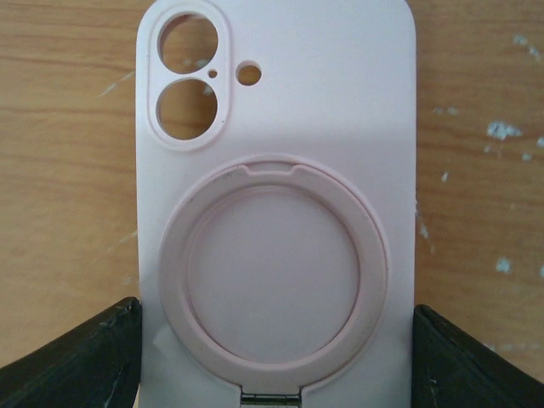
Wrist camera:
Which one's further back, the point at <450, 332> or the point at <125, 148>?
Answer: the point at <125, 148>
Has the pink phone case at <280, 127> got more than 150 mm of space between it and the camera? (yes/no)
Answer: no
Can you measure the point at <516, 195> to the pink phone case at <280, 127> in mm? No need to be exact.
Answer: 73 mm
How far do you reckon the point at <125, 148> is from the point at <163, 144> in mm? No need to be exact.
Answer: 36 mm
